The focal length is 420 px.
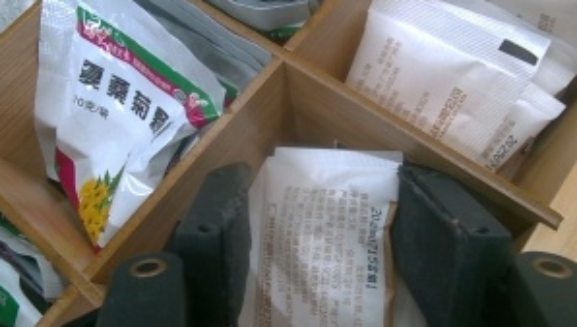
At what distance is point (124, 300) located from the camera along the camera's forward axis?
6.0 centimetres

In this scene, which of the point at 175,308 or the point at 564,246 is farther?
the point at 564,246

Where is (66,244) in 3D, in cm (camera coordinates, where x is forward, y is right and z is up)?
(10.1, -5.4, -2.0)

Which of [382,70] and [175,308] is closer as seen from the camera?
[175,308]

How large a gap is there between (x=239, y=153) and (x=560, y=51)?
0.103 meters

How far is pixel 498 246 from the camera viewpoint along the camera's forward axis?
65 mm

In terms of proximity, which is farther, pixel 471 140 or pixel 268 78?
pixel 471 140

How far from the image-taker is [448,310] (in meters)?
0.070

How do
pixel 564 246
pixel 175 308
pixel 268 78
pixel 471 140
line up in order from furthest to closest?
pixel 471 140
pixel 268 78
pixel 564 246
pixel 175 308

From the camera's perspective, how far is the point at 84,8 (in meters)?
0.118

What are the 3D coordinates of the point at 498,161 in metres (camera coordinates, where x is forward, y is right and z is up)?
(0.128, 0.064, 0.001)

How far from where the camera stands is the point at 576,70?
5.11 inches

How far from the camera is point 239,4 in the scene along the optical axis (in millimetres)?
107

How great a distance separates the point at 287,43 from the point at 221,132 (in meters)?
0.028

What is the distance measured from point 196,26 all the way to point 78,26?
0.036 m

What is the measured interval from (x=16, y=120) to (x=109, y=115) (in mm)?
34

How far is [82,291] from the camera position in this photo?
0.088 metres

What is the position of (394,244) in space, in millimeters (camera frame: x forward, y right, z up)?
(100, 25, -19)

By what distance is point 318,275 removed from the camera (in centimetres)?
10.8

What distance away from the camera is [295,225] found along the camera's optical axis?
0.112 metres

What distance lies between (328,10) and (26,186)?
103 mm

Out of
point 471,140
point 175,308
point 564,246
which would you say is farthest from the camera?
point 471,140
